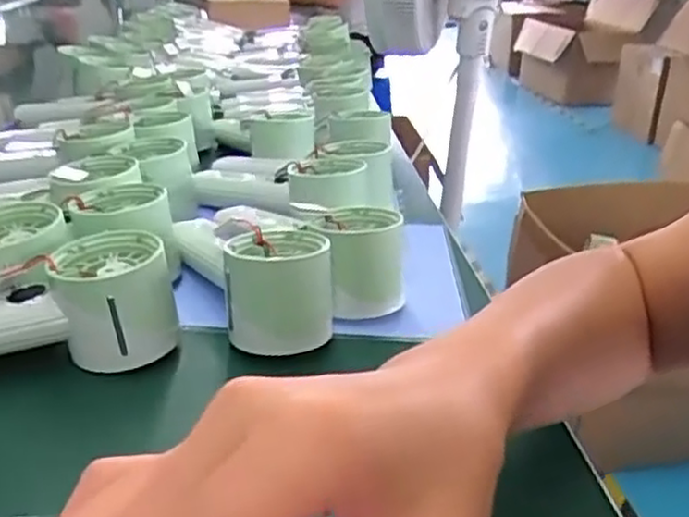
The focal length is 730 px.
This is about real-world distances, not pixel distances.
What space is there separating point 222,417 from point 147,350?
9.87 inches

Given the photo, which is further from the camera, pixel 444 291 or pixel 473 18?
pixel 473 18

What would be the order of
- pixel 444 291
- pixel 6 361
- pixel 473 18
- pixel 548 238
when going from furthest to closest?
pixel 548 238
pixel 473 18
pixel 444 291
pixel 6 361

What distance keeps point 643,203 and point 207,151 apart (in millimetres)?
1282

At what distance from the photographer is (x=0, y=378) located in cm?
41.0

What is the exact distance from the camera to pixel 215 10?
5.493ft

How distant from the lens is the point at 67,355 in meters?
0.41

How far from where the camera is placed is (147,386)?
1.404 ft

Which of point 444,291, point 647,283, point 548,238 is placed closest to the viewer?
point 647,283

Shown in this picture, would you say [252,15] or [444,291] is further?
[252,15]

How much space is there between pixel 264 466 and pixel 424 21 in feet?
3.52

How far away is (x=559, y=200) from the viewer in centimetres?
168.5

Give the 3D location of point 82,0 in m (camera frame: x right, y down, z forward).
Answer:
(-0.934, -0.923, 2.682)

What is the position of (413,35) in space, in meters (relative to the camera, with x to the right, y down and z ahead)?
(0.109, -0.345, 1.140)

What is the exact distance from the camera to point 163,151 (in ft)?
2.02

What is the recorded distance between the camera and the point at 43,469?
0.41 metres

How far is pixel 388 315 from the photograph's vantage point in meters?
0.49

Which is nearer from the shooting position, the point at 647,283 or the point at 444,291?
the point at 647,283

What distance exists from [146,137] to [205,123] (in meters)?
0.20

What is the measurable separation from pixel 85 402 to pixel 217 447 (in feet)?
0.92

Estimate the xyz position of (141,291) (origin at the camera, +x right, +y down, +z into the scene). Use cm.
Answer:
(-11.0, 1.8, 40.2)

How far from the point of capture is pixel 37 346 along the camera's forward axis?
407 millimetres

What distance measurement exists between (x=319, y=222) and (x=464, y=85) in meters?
0.77
